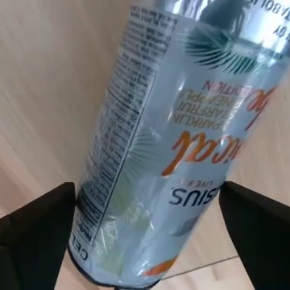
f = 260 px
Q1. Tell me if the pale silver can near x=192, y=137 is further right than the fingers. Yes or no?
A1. yes

